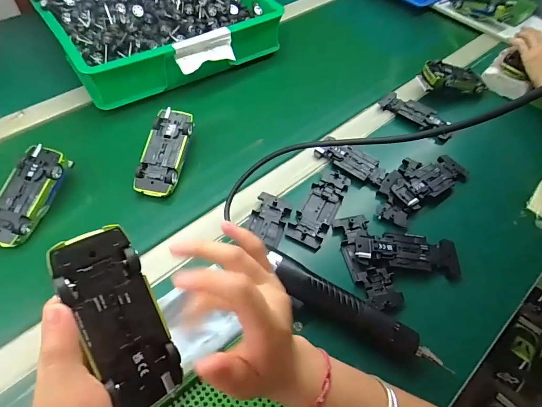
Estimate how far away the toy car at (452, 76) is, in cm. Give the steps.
Edges: (419, 78), (483, 82)
True span across the view ≈ 11.7 cm
Span in the image = sqrt((483 - 419)^2 + (82 - 78)^2) = 64 px
Focal length ≈ 350 px
Distance from the camera = focal length * true span / span in the image = 350 * 11.7 / 64 = 64.0 cm
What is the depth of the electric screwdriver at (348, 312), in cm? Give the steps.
Edges: (272, 266), (453, 373)
True span across the view ≈ 22.4 cm
Span in the image = sqrt((453 - 272)^2 + (373 - 266)^2) = 210 px
Distance from the camera = focal length * true span / span in the image = 350 * 22.4 / 210 = 37.3 cm
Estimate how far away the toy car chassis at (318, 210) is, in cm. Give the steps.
Edges: (337, 170), (300, 243)
True span across the view ≈ 11.2 cm
Span in the image = sqrt((337 - 300)^2 + (243 - 170)^2) = 82 px
Distance from the camera = focal length * true span / span in the image = 350 * 11.2 / 82 = 47.8 cm
